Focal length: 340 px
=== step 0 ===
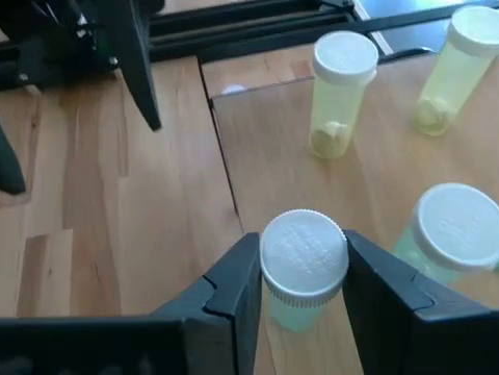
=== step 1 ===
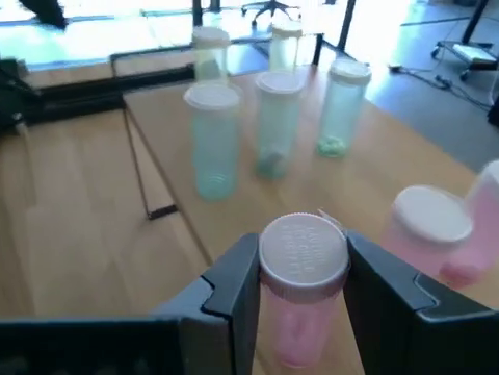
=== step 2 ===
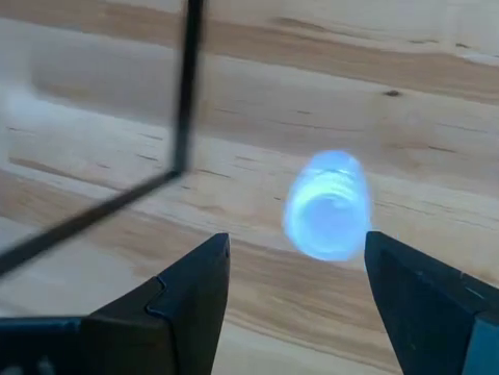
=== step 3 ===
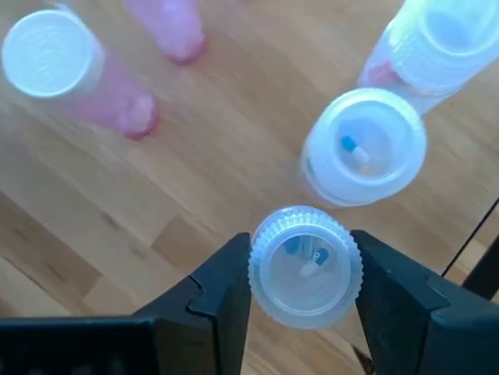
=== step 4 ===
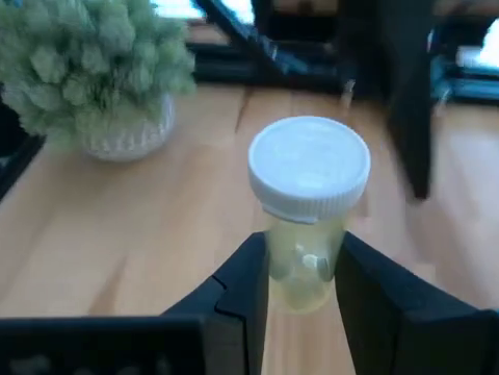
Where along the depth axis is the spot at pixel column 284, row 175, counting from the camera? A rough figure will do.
3 inches
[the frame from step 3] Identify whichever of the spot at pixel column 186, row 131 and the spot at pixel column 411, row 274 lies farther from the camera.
The spot at pixel column 186, row 131
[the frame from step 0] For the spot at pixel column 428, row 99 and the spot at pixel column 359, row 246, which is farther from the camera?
The spot at pixel column 428, row 99
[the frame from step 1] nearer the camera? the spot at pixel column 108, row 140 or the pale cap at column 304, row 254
The pale cap at column 304, row 254
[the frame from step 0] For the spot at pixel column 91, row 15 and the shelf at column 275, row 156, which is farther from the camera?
The spot at pixel column 91, row 15
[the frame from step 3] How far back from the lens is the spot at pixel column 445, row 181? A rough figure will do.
11 inches
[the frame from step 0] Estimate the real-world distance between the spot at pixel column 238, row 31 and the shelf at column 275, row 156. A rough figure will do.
13 inches
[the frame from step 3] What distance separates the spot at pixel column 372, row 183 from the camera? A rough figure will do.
4 inches
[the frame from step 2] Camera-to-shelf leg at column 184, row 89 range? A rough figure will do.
8 inches
